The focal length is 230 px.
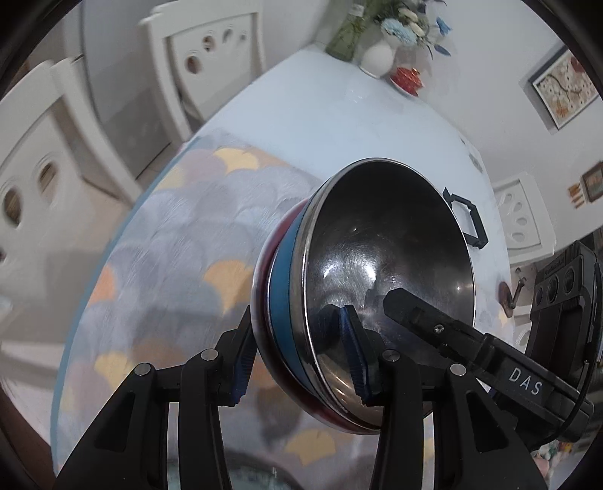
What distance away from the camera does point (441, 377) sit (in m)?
0.063

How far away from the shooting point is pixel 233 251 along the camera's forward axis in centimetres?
20.6

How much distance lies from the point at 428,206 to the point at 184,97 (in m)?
0.388

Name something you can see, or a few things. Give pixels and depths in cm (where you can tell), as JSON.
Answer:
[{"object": "table", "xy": [339, 124], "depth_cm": 34.9}, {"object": "shiny steel bowl", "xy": [384, 241], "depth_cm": 15.0}, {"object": "white chair", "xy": [211, 49]}, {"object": "blue bowl", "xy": [283, 286]}, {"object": "small red dish", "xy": [405, 77], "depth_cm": 49.1}, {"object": "mat", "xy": [188, 234], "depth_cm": 19.5}]

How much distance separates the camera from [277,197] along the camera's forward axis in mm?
241

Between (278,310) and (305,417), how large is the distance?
6.17 inches

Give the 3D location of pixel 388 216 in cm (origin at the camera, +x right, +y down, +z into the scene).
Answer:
(5.9, -2.3, 14.3)

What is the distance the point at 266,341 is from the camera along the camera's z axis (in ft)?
0.287

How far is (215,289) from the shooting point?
0.620ft

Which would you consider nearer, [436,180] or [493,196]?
[436,180]

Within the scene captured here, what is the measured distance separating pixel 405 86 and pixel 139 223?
75.3 cm

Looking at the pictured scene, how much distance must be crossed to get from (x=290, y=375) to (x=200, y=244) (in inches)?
5.95

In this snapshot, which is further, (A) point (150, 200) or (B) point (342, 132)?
(B) point (342, 132)

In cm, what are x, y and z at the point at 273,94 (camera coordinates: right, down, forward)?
(-4.4, -26.9, 32.8)

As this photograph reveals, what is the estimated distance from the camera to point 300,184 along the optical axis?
0.258 m

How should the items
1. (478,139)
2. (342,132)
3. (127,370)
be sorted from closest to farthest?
1. (127,370)
2. (342,132)
3. (478,139)

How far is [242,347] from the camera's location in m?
0.081

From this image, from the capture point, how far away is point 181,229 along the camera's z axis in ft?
0.635
